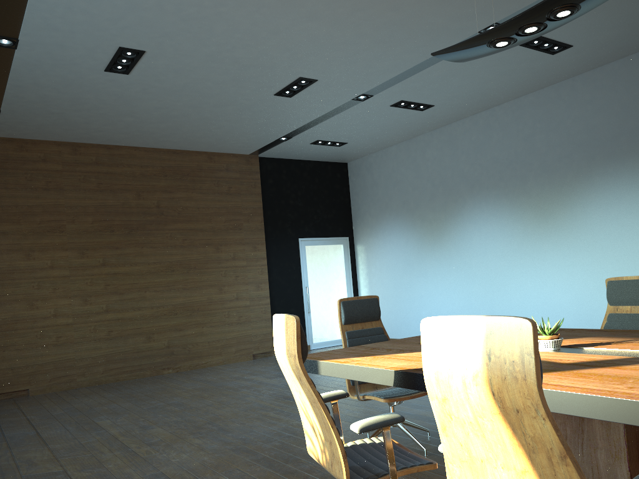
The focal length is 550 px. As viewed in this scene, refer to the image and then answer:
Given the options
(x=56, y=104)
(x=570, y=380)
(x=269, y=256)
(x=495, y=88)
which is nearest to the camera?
(x=570, y=380)

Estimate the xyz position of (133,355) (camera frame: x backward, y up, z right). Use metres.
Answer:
(-8.69, -1.42, -2.92)

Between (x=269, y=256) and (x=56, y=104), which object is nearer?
(x=56, y=104)

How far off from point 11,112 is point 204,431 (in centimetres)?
486

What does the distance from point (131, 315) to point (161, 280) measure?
0.73 m

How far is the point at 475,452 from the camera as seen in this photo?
1.65 meters

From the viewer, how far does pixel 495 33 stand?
3038 millimetres

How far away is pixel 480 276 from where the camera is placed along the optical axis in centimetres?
877

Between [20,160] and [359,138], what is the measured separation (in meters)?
5.31

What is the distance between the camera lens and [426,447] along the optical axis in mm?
4013

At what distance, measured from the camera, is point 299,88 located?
6.93 meters

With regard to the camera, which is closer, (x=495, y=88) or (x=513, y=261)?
(x=495, y=88)

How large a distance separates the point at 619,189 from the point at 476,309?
285 cm

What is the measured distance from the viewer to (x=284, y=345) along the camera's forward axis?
248cm

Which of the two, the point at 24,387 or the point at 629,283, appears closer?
the point at 629,283

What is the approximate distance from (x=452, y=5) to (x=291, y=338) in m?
4.09

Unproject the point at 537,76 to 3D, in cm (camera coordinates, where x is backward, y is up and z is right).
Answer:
(-720, 246, 284)

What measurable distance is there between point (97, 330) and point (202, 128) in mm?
3467

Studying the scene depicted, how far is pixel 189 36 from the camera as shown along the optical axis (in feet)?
17.4

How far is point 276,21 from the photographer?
514 cm

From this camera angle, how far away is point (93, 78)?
6115 millimetres

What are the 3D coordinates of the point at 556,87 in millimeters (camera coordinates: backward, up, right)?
(-7537, 2429, 3237)

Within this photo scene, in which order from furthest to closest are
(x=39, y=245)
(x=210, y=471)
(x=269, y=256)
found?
(x=269, y=256), (x=39, y=245), (x=210, y=471)
